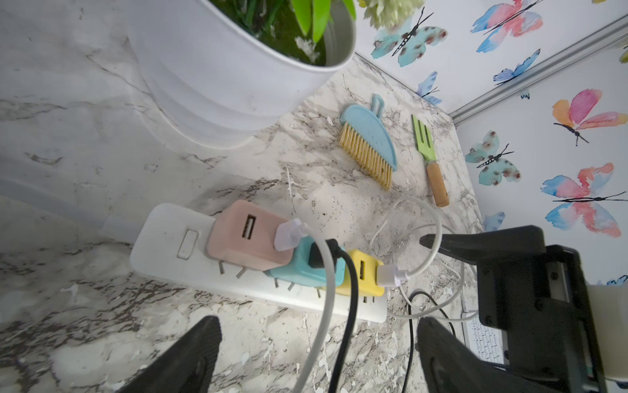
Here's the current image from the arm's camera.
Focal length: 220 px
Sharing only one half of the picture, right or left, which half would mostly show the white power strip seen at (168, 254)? left
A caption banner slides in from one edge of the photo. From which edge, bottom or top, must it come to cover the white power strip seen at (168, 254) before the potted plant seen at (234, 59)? bottom
